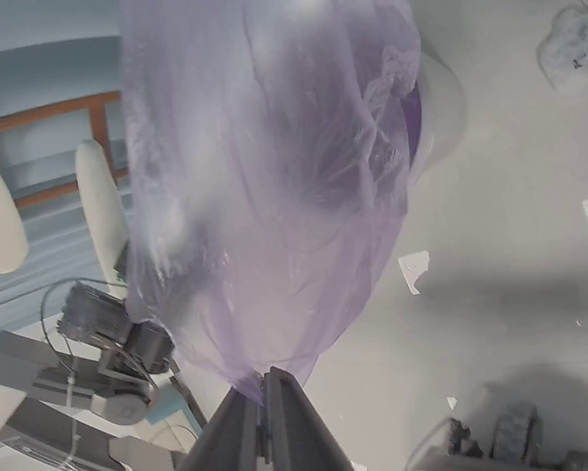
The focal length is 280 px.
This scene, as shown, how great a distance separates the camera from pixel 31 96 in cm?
30.5

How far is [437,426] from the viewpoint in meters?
0.560

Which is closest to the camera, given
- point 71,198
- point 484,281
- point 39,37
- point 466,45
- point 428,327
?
point 39,37

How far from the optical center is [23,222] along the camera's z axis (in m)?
0.566

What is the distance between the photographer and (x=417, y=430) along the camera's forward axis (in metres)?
0.608

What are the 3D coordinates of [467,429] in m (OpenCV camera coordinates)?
(0.367, 0.397, 0.472)

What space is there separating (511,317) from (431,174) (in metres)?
0.275

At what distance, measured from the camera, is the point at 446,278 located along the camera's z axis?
47.7 cm

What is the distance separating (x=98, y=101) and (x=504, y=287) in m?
0.752

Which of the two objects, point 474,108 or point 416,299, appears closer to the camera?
point 474,108

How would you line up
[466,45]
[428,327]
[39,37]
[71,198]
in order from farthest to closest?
[71,198], [428,327], [466,45], [39,37]

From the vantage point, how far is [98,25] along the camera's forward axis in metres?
0.264

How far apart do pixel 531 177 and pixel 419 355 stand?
0.404 metres

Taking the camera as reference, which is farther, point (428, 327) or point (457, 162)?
point (428, 327)

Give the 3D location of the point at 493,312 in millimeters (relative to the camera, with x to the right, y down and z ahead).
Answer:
(343, 131, 428)

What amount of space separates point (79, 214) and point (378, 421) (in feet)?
3.481

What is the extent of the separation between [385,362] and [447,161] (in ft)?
1.517

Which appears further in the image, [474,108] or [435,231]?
[435,231]

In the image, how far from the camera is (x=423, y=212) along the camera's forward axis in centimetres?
47.4

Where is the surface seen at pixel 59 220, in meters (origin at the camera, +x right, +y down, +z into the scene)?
(-0.690, -0.044, 0.676)

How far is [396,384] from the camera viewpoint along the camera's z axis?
0.618 metres

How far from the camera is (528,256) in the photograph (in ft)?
1.204

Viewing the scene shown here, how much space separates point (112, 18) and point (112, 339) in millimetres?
405
